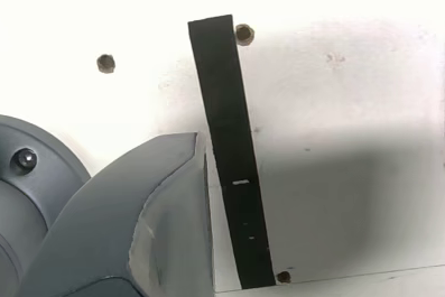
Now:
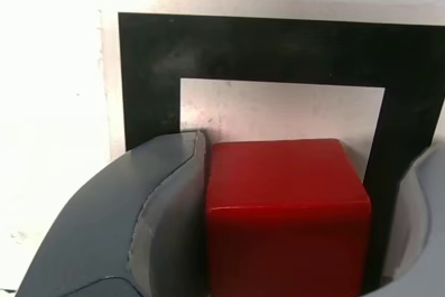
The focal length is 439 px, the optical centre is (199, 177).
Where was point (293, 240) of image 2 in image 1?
out of view
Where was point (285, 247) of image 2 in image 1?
out of view
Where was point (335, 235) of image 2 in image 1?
out of view
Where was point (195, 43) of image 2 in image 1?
out of view
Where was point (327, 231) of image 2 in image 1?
out of view
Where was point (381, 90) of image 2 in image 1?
out of view
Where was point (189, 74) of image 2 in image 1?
out of view
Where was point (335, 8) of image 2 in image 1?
out of view
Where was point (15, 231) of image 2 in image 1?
out of view
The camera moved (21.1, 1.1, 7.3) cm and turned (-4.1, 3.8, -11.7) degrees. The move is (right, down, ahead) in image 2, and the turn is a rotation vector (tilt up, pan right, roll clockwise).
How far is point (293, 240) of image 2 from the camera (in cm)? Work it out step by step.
Match in image 1: out of view, so can't triangulate
Depth by eye ≈ 10.8 cm
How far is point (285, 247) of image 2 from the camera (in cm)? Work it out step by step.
Match in image 1: out of view, so can't triangulate
Depth by eye ≈ 10.9 cm
